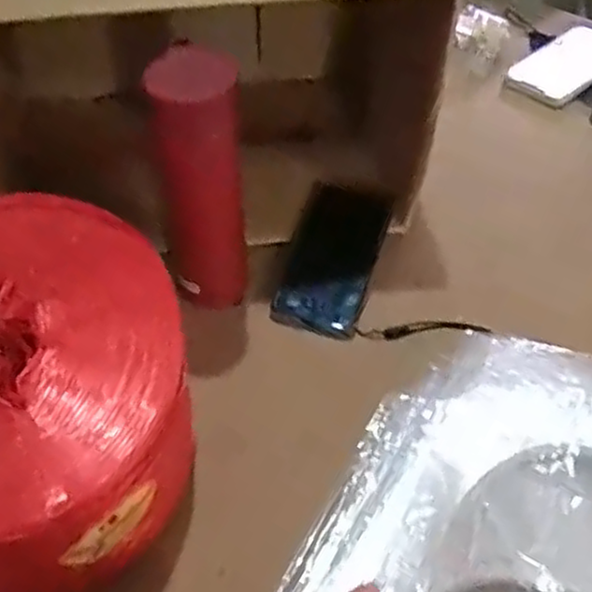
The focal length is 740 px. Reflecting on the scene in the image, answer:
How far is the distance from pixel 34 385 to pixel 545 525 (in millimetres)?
324

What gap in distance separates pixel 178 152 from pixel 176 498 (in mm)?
261

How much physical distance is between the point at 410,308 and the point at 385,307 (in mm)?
22

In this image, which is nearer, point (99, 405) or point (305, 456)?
point (99, 405)

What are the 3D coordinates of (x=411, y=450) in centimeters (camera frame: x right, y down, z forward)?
(8.3, 11.1, 53.8)

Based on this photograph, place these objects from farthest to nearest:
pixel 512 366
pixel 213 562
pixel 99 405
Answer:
pixel 512 366 → pixel 213 562 → pixel 99 405

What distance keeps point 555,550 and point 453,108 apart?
58.6cm

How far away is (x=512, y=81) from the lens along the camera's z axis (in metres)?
0.93

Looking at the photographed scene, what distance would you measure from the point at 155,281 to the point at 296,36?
489mm

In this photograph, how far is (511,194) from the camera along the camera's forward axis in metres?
0.82

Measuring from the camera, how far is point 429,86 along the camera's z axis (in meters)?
0.64

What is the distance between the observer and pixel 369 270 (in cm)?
70.3

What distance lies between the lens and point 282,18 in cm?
88.2

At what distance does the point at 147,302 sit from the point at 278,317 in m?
0.16

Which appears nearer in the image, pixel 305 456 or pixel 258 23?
pixel 305 456

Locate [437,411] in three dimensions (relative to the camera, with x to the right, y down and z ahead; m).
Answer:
(0.104, 0.086, 0.559)

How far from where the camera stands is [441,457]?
530mm

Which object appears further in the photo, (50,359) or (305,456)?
(305,456)

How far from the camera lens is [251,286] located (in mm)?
704

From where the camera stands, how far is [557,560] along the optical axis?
420 mm

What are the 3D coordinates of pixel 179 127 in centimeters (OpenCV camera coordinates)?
(-8.9, -12.7, 56.3)

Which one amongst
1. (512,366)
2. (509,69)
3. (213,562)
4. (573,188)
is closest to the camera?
(213,562)

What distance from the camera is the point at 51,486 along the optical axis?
16.77 inches
